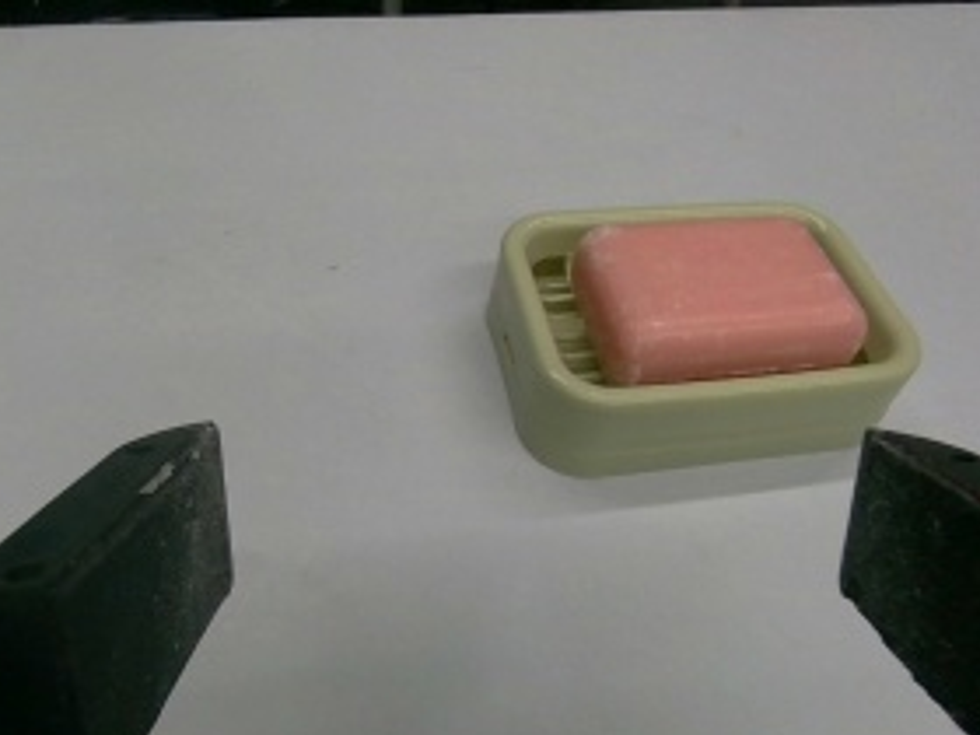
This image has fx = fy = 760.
Should a person facing the camera turn right to look at the pink soap bar? -> no
A vertical line starts at the photo's centre and slides sideways. To cross the pink soap bar before reaching a side edge, which way should it slide, right or left? -> right
